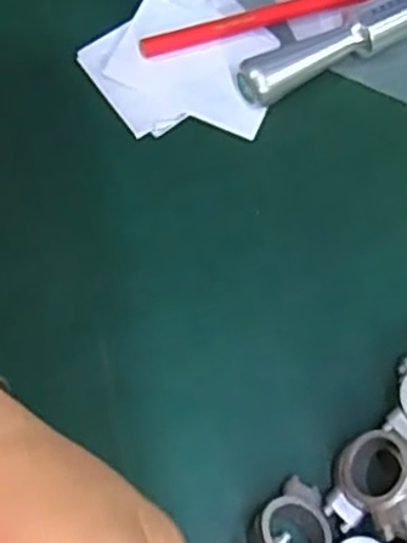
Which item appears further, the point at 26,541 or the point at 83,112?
the point at 83,112

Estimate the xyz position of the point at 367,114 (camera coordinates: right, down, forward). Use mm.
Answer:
(74, -71, 354)

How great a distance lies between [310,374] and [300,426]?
20 millimetres

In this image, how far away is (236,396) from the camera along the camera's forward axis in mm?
307

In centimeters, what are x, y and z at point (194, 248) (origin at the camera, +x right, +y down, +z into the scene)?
(-0.3, -1.0, 32.9)

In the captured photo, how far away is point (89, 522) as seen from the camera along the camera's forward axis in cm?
19.9

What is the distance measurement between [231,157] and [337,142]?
1.88 inches

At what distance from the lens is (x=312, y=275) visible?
1.074ft

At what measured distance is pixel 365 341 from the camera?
31.5cm

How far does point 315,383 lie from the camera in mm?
309

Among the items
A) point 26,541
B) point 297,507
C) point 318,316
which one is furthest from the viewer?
point 318,316

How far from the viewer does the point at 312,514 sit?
28.3 cm

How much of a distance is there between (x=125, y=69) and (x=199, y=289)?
0.353 ft

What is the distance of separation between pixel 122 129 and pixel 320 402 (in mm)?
143

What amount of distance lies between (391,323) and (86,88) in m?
0.167

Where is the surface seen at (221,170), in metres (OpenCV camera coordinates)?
(0.008, -0.044, 0.342)

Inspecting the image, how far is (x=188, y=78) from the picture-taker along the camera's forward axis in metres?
0.352

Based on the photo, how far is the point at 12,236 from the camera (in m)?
0.335

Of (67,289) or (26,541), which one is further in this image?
(67,289)

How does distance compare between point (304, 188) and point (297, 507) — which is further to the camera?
point (304, 188)

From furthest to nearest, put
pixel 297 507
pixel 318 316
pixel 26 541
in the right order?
pixel 318 316 → pixel 297 507 → pixel 26 541

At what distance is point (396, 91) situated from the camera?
35.7 cm

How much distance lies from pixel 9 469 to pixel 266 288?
0.481 feet
